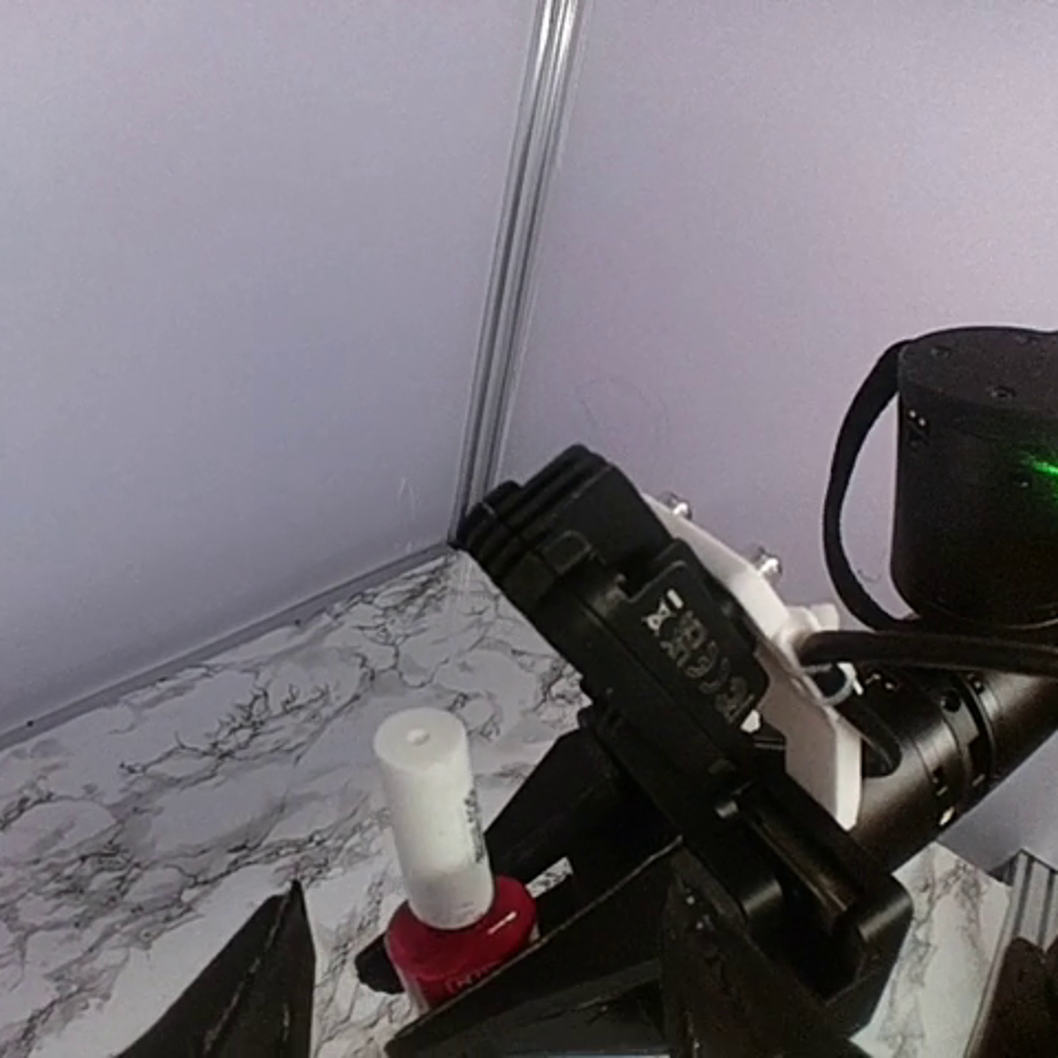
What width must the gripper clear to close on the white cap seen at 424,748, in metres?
0.014 metres

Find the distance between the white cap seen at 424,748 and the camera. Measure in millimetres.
111 millimetres

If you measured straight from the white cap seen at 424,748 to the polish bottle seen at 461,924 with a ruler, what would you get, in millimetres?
45 millimetres

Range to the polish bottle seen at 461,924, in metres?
0.129 metres

